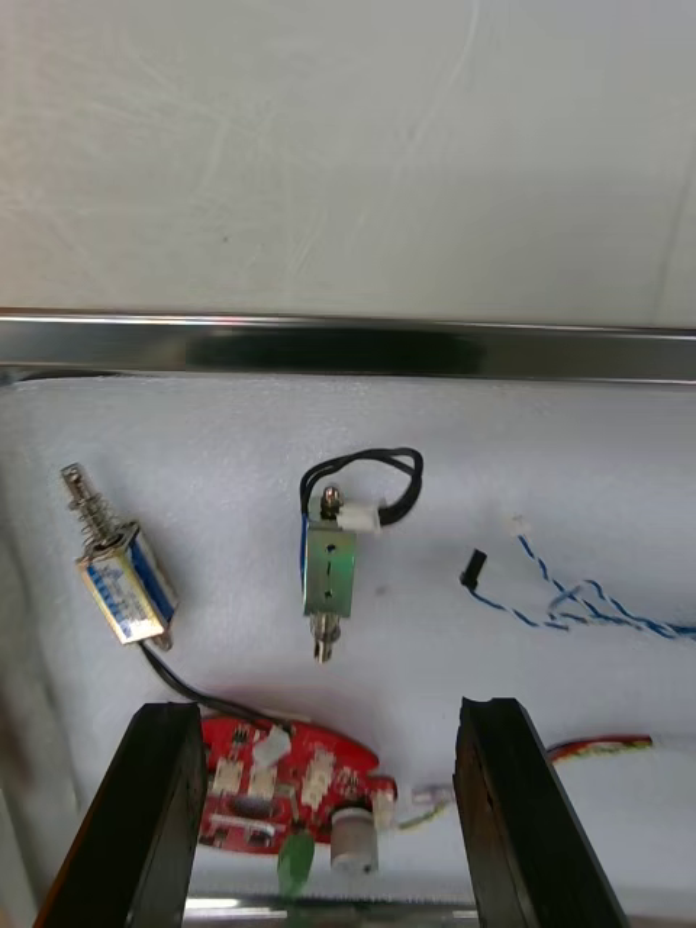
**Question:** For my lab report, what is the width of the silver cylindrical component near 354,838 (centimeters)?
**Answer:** The real-world width of the silver cylindrical component near 354,838 is close to 1.6cm.

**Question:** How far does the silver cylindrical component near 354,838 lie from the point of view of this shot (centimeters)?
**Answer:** The silver cylindrical component near 354,838 sits 18.8cm from the camera.

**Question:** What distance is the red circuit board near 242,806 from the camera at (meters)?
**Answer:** In camera coordinates, the red circuit board near 242,806 has a depth of 0.201m.

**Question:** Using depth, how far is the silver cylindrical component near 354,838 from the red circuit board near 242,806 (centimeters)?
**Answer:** Going straight from the silver cylindrical component near 354,838 to the red circuit board near 242,806 covers 4.2cm.

